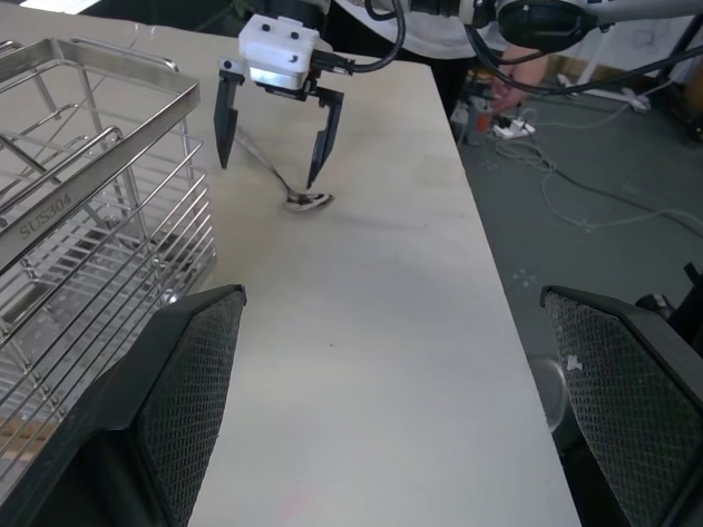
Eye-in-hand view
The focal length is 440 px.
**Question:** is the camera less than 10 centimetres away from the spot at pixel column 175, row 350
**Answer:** yes

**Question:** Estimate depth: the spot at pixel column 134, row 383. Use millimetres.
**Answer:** 61

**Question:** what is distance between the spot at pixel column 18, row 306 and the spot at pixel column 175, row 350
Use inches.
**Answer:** 9.7

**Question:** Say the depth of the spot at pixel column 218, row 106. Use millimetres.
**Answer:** 340

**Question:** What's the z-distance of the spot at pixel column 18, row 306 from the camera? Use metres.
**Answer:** 0.250

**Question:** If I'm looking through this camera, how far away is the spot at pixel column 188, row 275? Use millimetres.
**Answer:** 286

